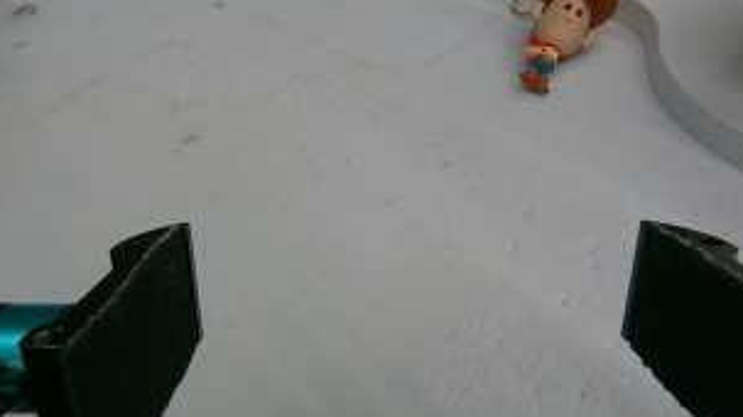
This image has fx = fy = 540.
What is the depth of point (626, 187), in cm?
21.2
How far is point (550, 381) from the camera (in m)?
0.164
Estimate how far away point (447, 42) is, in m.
0.297
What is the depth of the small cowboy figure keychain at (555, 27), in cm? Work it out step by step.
Actual size ~ 3.4 cm
Endpoints: (530, 11), (585, 47)
Size in pixels = sqrt((585 - 530)**2 + (47 - 11)**2) = 66 px
Depth = focal length * actual size / size in pixels = 540 * 3.4 / 66 = 27.8 cm
